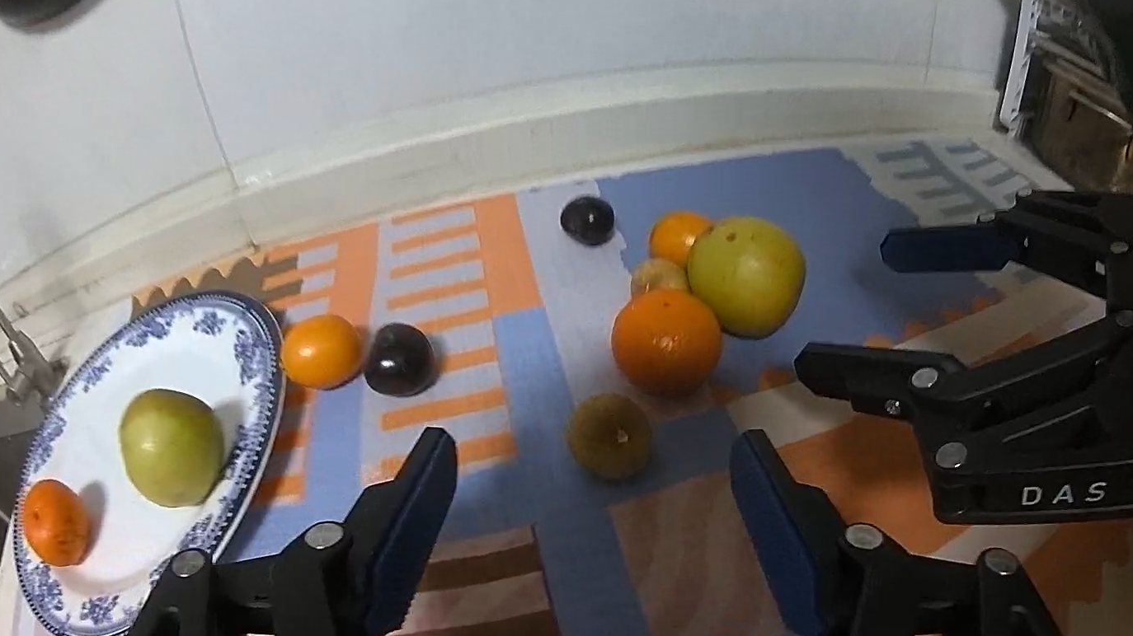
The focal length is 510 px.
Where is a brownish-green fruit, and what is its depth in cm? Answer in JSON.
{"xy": [609, 436], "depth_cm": 15.3}
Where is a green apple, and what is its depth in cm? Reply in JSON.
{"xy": [172, 446], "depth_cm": 13.3}
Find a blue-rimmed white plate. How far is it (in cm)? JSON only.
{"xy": [257, 374], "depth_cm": 19.4}
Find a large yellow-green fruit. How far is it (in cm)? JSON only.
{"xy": [745, 275], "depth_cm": 18.4}
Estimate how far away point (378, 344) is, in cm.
18.8
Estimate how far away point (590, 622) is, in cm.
12.7
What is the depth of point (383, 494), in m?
0.087
